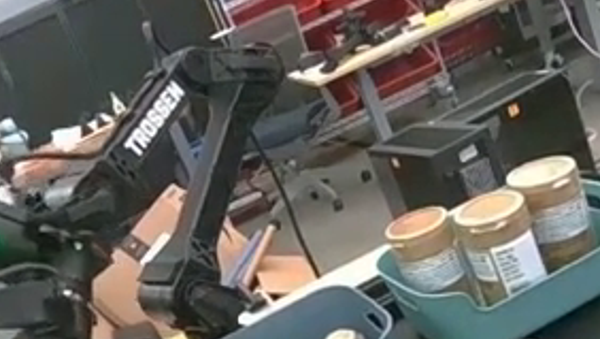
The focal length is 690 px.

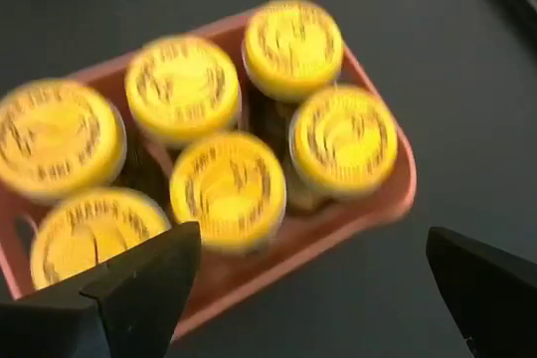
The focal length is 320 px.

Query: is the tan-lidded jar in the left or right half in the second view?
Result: Left
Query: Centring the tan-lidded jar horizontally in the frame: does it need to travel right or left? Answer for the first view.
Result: Left
